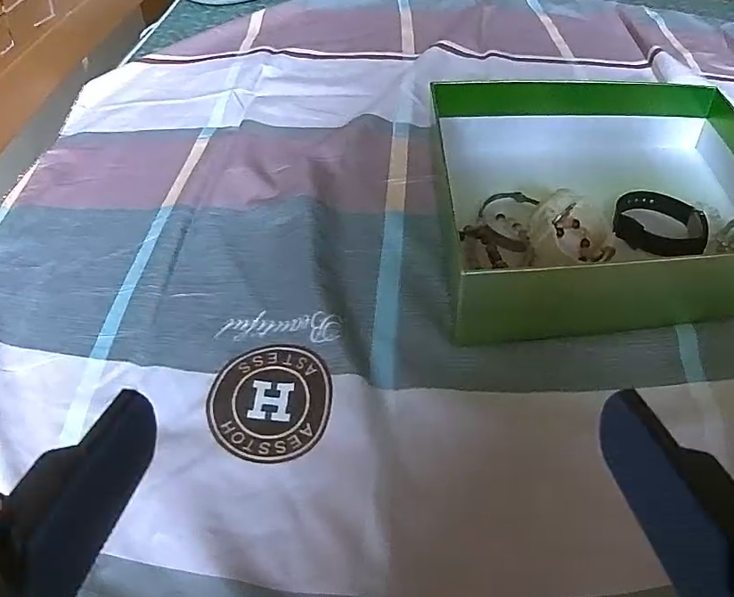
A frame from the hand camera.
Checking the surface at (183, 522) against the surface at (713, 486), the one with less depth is the surface at (713, 486).
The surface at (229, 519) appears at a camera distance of 0.282 metres.
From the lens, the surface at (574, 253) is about 0.382 metres away.
